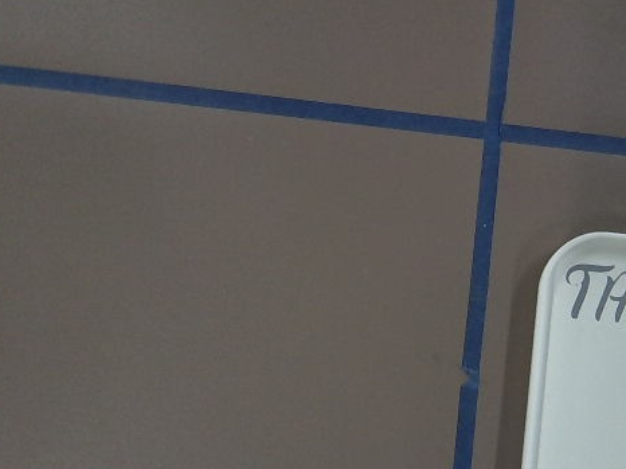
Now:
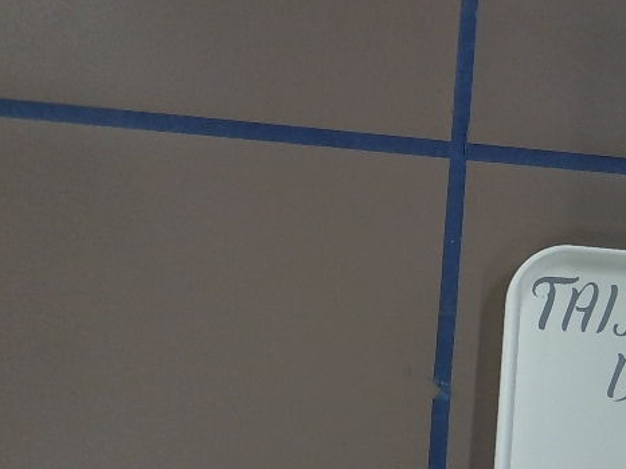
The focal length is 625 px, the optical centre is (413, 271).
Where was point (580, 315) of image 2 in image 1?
[615, 304]
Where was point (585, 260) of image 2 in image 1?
[621, 247]
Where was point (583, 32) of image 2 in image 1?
[625, 11]
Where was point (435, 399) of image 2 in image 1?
[463, 387]
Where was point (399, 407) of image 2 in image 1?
[426, 395]
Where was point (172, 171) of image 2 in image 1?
[198, 146]
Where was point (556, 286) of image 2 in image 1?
[591, 274]
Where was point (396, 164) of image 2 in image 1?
[429, 144]
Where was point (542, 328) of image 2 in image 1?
[574, 317]
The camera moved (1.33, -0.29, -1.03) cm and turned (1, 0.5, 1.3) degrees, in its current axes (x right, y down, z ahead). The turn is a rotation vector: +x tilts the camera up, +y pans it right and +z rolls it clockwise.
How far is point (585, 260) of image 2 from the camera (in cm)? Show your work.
Match in image 1: (621, 247)
Lens distortion: small
Without the rotation = (621, 247) rotated by (-1, -0.5, -1.3) degrees = (614, 253)
Parallax in x = 614 - 585 = 29 px
Pixels from centre = 614 - 413 = 201 px
Depth = (focal length * move right - pixels from centre * move ahead) / parallax = (625 * 1.33 - 201 * (-1.03)) / 29 = (831.25 - (-207.03)) / 29 = 1038.28 / 29 = 35.8 cm
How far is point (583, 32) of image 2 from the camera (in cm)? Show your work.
Match in image 1: (625, 11)
Lens distortion: small
Without the rotation = (625, 11) rotated by (-1, -0.5, -1.3) degrees = (612, 20)
Parallax in x = 612 - 583 = 29 px
Pixels from centre = 612 - 413 = 199 px
Depth = (focal length * move right - pixels from centre * move ahead) / parallax = (625 * 1.33 - 199 * (-1.03)) / 29 = (831.25 - (-204.97)) / 29 = 1036.22 / 29 = 35.7 cm
